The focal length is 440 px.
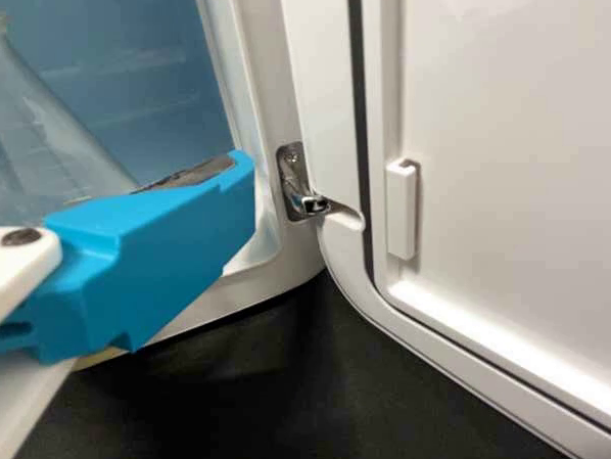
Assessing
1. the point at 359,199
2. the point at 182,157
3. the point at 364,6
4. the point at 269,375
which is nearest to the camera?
the point at 364,6

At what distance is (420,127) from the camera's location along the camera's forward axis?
4.84 inches

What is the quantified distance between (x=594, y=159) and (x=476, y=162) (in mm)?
26

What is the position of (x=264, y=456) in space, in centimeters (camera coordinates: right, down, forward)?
(-1.4, 7.9, 15.5)

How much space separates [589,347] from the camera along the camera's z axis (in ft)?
0.389

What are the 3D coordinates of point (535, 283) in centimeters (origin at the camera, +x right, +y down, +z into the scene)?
(6.1, 1.4, 12.1)

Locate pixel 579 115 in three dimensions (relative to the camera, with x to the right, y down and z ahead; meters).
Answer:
(0.056, -0.023, 0.093)

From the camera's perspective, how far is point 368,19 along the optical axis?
112 mm

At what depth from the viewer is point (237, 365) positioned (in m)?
0.186

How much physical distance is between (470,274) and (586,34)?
72mm

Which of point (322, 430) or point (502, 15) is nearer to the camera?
point (502, 15)

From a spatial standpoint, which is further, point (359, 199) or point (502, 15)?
point (359, 199)

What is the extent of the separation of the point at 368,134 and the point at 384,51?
2.4 cm

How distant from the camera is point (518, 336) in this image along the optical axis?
0.134 meters

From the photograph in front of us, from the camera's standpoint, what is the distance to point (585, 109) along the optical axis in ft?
0.300

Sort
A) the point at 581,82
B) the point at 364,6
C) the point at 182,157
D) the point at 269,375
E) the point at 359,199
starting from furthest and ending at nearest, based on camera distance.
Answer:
the point at 182,157 → the point at 269,375 → the point at 359,199 → the point at 364,6 → the point at 581,82

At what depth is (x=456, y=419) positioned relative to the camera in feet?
0.511

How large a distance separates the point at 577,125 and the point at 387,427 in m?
0.113

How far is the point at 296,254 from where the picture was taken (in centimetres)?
19.7

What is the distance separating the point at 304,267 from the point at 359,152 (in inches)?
3.10

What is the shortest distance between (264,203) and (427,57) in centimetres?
10.8

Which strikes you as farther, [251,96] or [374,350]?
[374,350]

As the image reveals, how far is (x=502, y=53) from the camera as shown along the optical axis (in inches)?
3.85
